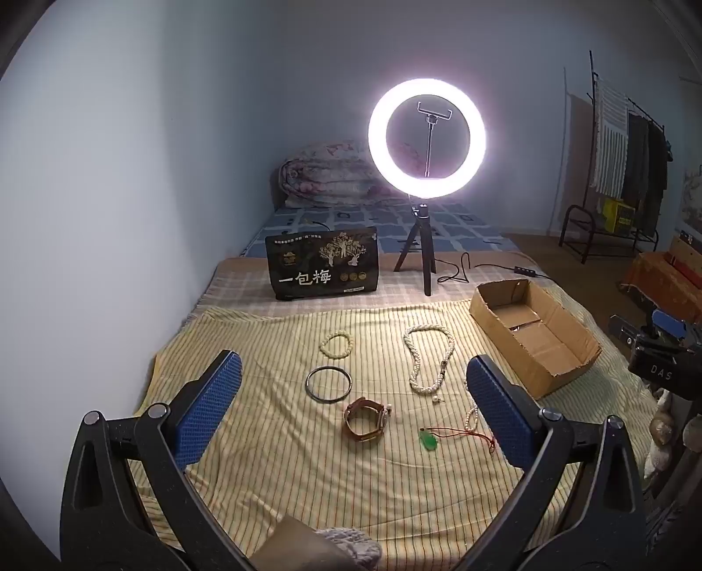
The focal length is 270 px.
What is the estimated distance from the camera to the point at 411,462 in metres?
0.27

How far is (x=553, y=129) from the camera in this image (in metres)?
1.48

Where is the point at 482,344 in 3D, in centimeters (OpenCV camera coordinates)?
(24.3, 12.3, 44.8)

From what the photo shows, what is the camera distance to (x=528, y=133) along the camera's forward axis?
153.3 centimetres

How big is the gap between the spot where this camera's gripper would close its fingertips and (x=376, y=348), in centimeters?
34.3

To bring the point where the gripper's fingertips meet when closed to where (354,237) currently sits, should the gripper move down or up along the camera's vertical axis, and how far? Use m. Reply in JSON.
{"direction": "up", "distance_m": 0.117}

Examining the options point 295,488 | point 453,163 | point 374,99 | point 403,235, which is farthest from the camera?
point 374,99

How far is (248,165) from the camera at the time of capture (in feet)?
2.97

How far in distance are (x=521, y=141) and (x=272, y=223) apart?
1874 mm

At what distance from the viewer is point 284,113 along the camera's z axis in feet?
4.65

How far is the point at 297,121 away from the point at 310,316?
4.711ft

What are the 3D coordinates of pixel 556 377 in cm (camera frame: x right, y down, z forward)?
(29.5, 14.4, 28.7)

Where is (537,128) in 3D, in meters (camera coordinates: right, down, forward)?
(1.455, -1.157, 1.502)

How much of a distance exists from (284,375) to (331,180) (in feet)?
3.48

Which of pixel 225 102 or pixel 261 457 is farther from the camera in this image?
pixel 225 102

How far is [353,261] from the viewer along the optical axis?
1.910 ft

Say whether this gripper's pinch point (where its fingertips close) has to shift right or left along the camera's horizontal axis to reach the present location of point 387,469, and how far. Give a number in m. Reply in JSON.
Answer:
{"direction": "right", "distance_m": 0.044}

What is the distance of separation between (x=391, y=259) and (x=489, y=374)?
2.236 feet

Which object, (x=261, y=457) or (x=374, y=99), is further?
(x=374, y=99)

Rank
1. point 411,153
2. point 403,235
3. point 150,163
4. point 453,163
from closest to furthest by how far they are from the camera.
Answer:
1. point 150,163
2. point 453,163
3. point 403,235
4. point 411,153

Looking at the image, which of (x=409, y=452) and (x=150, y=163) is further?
(x=150, y=163)

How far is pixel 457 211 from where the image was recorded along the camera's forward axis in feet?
4.28

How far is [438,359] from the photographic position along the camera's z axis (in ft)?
1.40

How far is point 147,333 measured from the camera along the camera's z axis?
379mm

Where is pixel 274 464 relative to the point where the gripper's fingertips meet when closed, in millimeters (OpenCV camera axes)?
(-95, 198, 138)

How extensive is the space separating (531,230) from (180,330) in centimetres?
247.2

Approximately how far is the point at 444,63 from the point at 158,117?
1.77m
